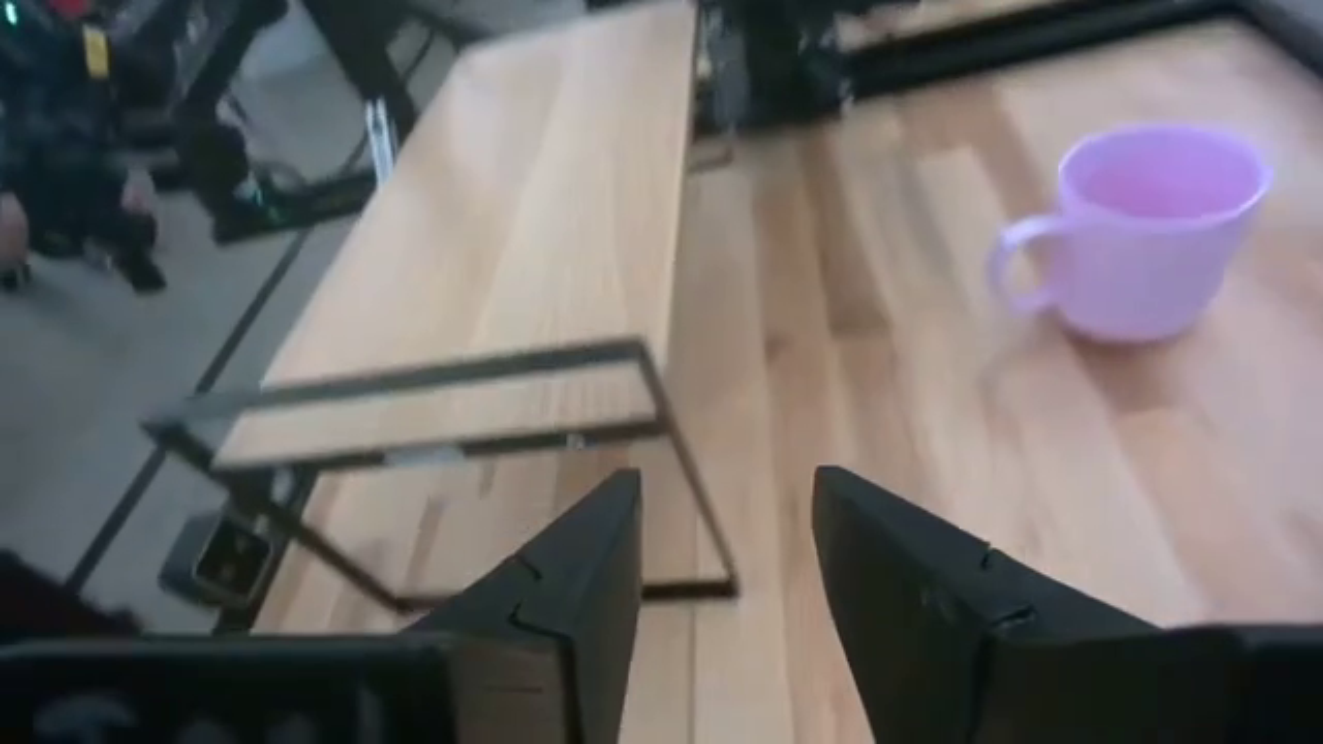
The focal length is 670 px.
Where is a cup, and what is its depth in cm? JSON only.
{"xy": [1160, 182], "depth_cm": 35.3}
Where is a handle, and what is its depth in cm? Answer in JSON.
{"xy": [1044, 226], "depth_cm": 33.9}
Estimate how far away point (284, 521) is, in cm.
30.8
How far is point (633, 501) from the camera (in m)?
0.091
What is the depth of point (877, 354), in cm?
41.4
